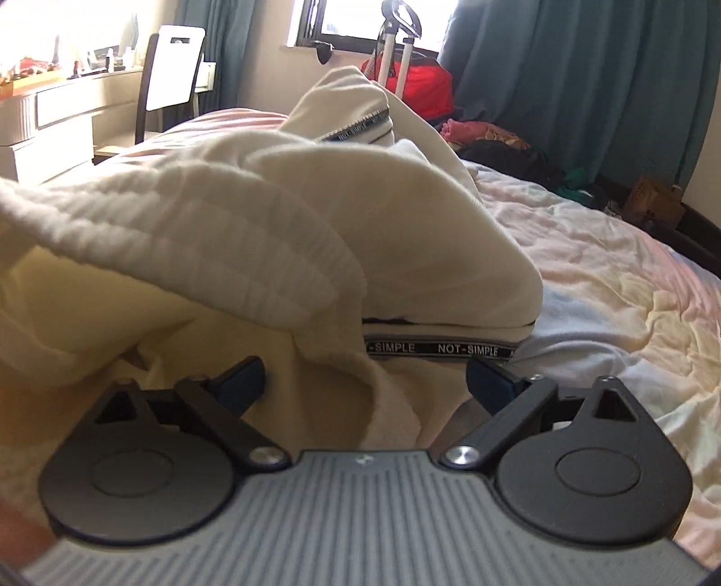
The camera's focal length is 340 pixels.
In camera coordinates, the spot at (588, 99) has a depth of 1.194 m.
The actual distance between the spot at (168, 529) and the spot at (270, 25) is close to 2.023 m.
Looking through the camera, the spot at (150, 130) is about 1.396 m away.
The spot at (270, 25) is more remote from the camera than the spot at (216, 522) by 1.342 m.
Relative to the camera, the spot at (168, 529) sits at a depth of 0.033 m.
